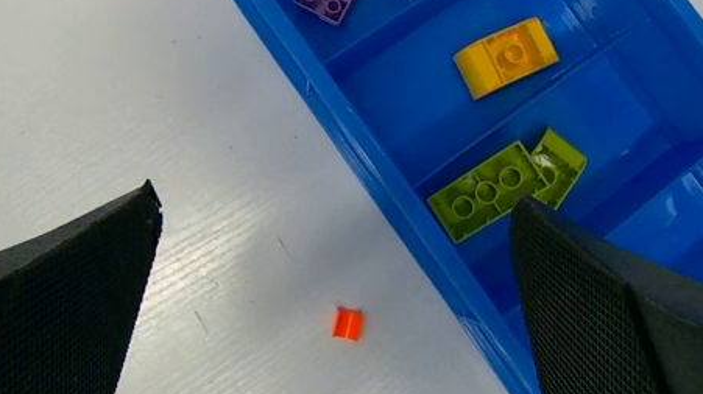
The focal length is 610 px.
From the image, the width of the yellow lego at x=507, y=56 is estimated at 3.4 cm.
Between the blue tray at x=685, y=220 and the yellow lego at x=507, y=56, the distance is 16.1 cm.
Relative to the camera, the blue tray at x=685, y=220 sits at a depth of 39.6 cm.
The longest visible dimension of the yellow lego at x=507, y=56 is 6.1 cm.
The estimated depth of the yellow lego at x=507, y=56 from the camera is 37.9 cm.
